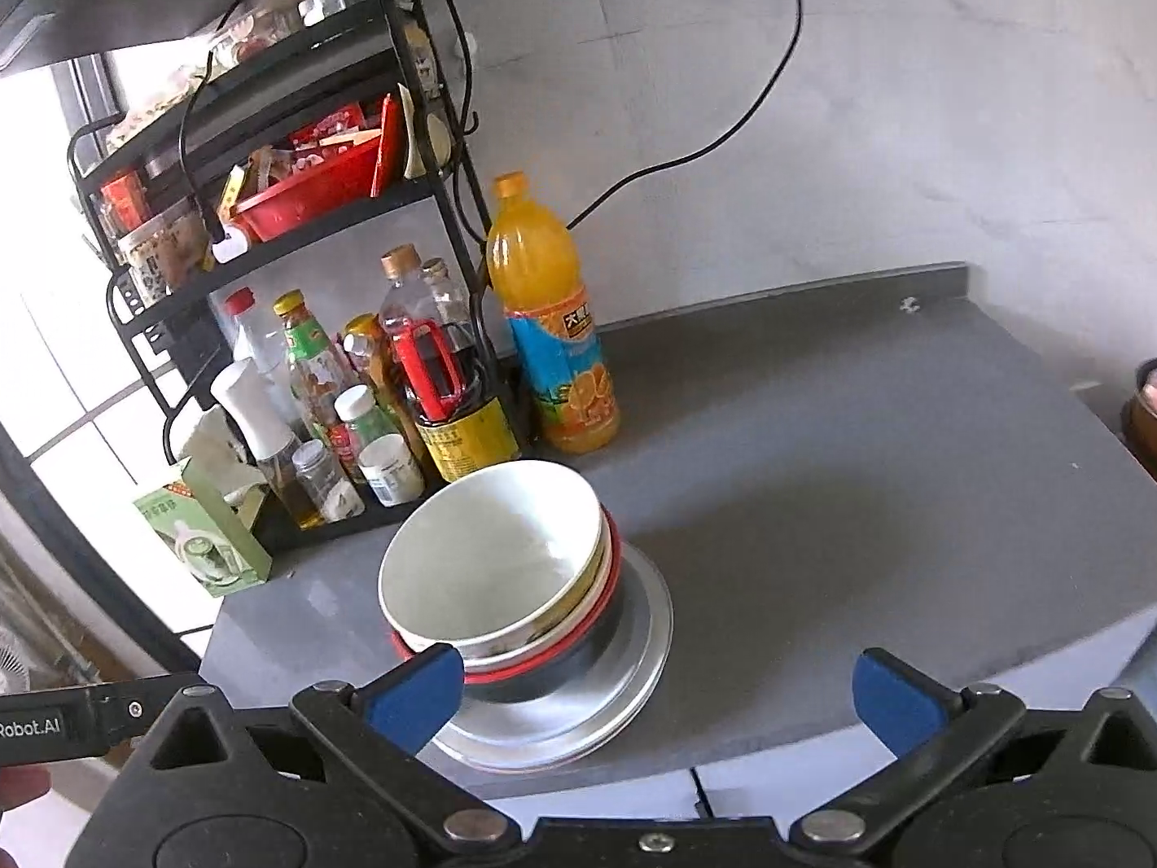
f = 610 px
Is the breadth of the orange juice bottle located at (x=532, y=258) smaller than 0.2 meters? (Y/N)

Y

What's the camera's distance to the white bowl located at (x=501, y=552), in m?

about 0.445 meters

